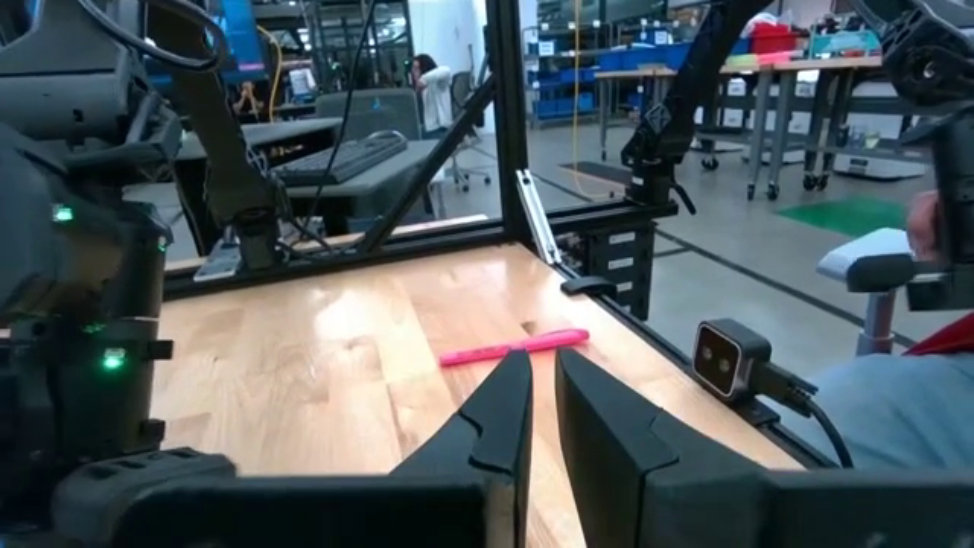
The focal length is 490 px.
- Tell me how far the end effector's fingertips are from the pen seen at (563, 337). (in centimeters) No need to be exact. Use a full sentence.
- The pen seen at (563, 337) is located 36 centimeters from the end effector's fingertips.
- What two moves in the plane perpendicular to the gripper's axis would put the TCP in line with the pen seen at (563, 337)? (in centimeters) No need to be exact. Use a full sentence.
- To line the gripper up with the pen seen at (563, 337) in its own frame, it should move 6 centimeters right and 15 centimeters down.
